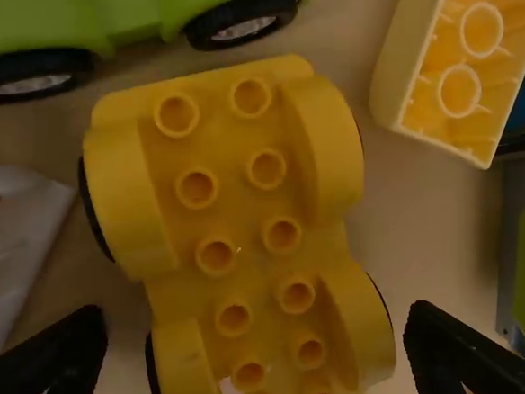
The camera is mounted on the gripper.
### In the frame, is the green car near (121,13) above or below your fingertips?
above

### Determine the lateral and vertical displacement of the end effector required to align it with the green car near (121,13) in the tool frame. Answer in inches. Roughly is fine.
left by 1, up by 3

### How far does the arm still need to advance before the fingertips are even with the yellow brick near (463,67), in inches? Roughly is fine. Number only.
1

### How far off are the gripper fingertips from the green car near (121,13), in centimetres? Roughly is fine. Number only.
8

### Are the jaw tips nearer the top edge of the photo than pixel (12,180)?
no

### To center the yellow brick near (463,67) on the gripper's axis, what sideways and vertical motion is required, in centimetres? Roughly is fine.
right by 5, up by 6

